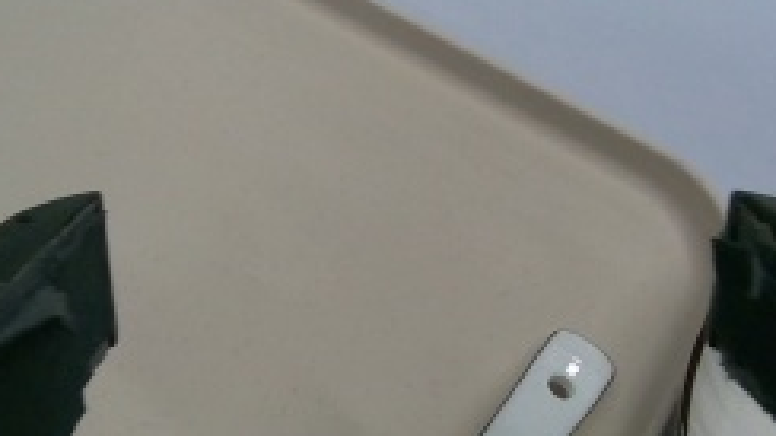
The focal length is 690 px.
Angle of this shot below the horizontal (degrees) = 55
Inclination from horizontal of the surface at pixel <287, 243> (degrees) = 1
